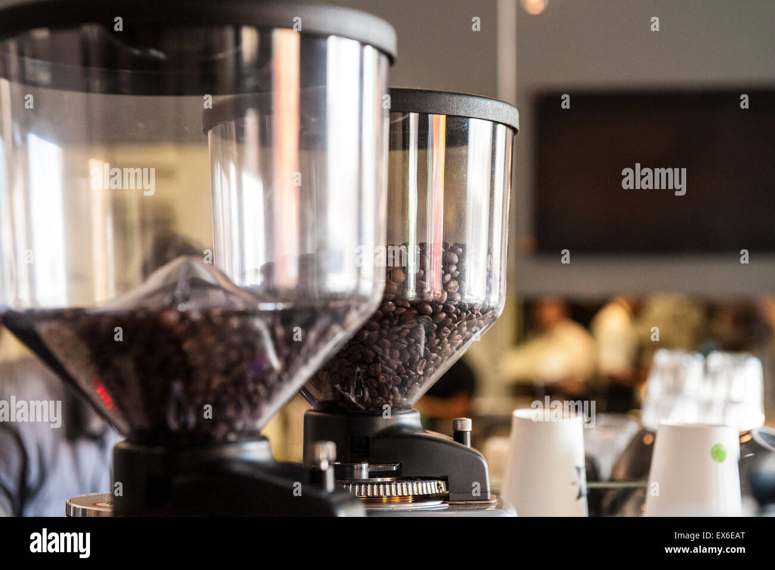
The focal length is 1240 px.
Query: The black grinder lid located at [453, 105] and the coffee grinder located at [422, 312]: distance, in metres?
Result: 0.134 metres.
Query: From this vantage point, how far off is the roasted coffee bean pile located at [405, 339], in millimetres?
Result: 806 millimetres.
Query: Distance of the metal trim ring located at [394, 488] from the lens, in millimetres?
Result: 773 millimetres.
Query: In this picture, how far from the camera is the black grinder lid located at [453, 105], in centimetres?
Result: 80.1 centimetres.
